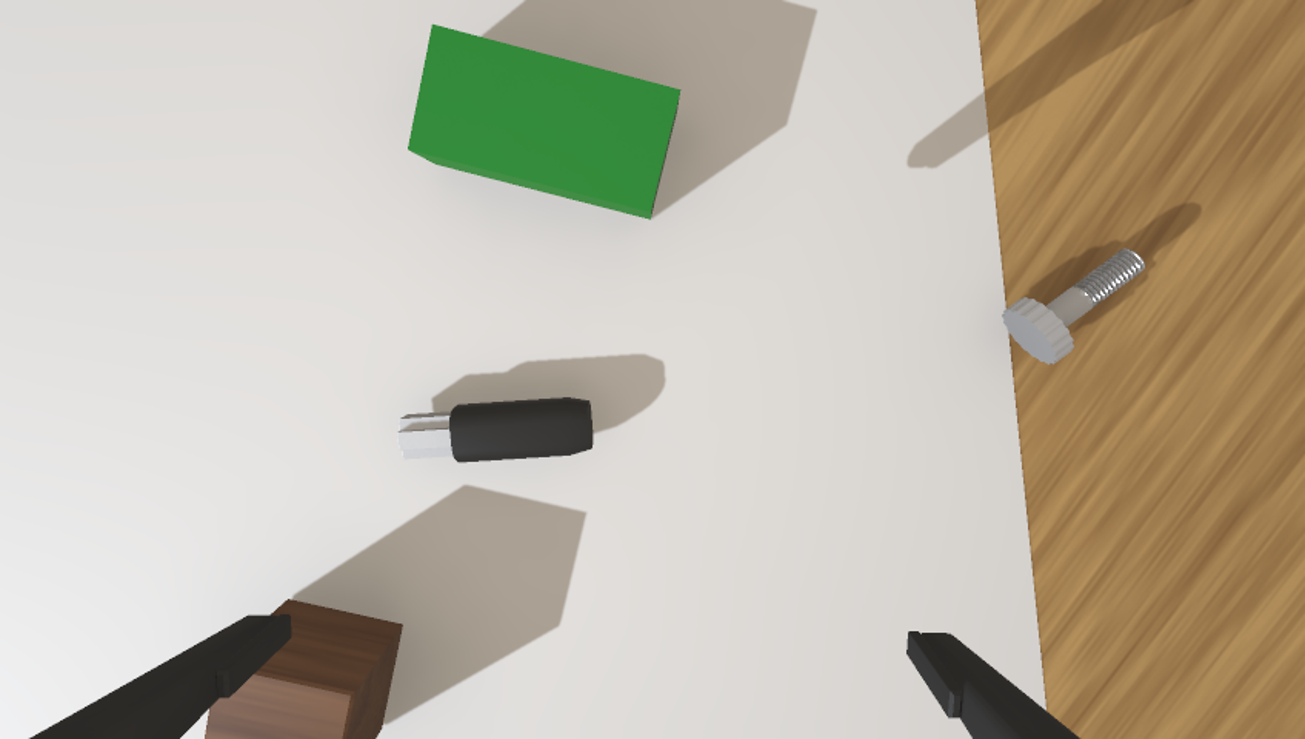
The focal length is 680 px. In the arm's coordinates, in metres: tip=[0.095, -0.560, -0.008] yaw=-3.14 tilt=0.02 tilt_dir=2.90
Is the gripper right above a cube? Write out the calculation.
Cube: pixel (316, 681)
Going straight down, the gripper lands at: (619, 487)
Offset right in the picture ≈ -0.075 m
Offset up in the picture ≈ -0.043 m
Picture right, in the arm's axes = (cos(yaw), sin(yaw)) = (cos(-3.14), sin(-3.14)) = (-1.000, -0.002)
Picture up, in the arm's axes = (-sin(yaw), cos(yaw)) = (0.002, -1.000)
Move = offset right × picture right + offset up × picture up = -0.075 × (-1.000, -0.002) + (-0.043) × (0.002, -1.000) = (0.075, 0.043) m
Target = tip + move = (0.095, -0.560) + (0.075, 0.043) = (0.170, -0.517) m
Distance to move = √(0.075² + 0.043²) = 0.086 m
Lined up (within 0.02 m)? 0.086 ≥ 0.02, so no
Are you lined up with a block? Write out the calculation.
Block: pixel (542, 122)
Going straight down, the gripper lands at: (619, 487)
Offset right in the picture ≈ -0.019 m
Offset up in the picture ≈ 0.099 m
Picture right, in the arm's axes = (cos(yaw), sin(yaw)) = (cos(-3.14), sin(-3.14)) = (-1.000, -0.002)
Picture up, in the arm's axes = (-sin(yaw), cos(yaw)) = (0.002, -1.000)
Move = offset right × picture right + offset up × picture up = -0.019 × (-1.000, -0.002) + 0.099 × (0.002, -1.000) = (0.019, -0.099) m
Target = tip + move = (0.095, -0.560) + (0.019, -0.099) = (0.114, -0.659) m
Distance to move = √(0.019² + (-0.099)²) = 0.101 m
Lined up (within 0.02 m)? 0.101 ≥ 0.02, so no
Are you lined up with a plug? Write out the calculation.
Plug: pixel (499, 430)
Going straight down, the gripper lands at: (619, 487)
Offset right in the picture ≈ -0.032 m
Offset up in the picture ≈ 0.020 m
Picture right, in the arm's axes = (cos(yaw), sin(yaw)) = (cos(-3.14), sin(-3.14)) = (-1.000, -0.002)
Picture up, in the arm's axes = (-sin(yaw), cos(yaw)) = (0.002, -1.000)
Move = offset right × picture right + offset up × picture up = -0.032 × (-1.000, -0.002) + 0.020 × (0.002, -1.000) = (0.032, -0.020) m
Target = tip + move = (0.095, -0.560) + (0.032, -0.020) = (0.127, -0.580) m
Distance to move = √(0.032² + (-0.020)²) = 0.038 m
Lined up (within 0.02 m)? 0.038 ≥ 0.02, so no
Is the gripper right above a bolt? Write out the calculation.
Bolt: pixel (1051, 321)
Going straight down, the gripper lands at: (619, 487)
Offset right in the picture ≈ 0.114 m
Offset up in the picture ≈ 0.053 m
Picture right, in the arm's axes = (cos(yaw), sin(yaw)) = (cos(-3.14), sin(-3.14)) = (-1.000, -0.002)
Picture up, in the arm's axes = (-sin(yaw), cos(yaw)) = (0.002, -1.000)
Move = offset right × picture right + offset up × picture up = 0.114 × (-1.000, -0.002) + 0.053 × (0.002, -1.000) = (-0.114, -0.053) m
Target = tip + move = (0.095, -0.560) + (-0.114, -0.053) = (-0.019, -0.613) m
Distance to move = √((-0.114)² + (-0.053)²) = 0.126 m
Lined up (within 0.02 m)? 0.126 ≥ 0.02, so no
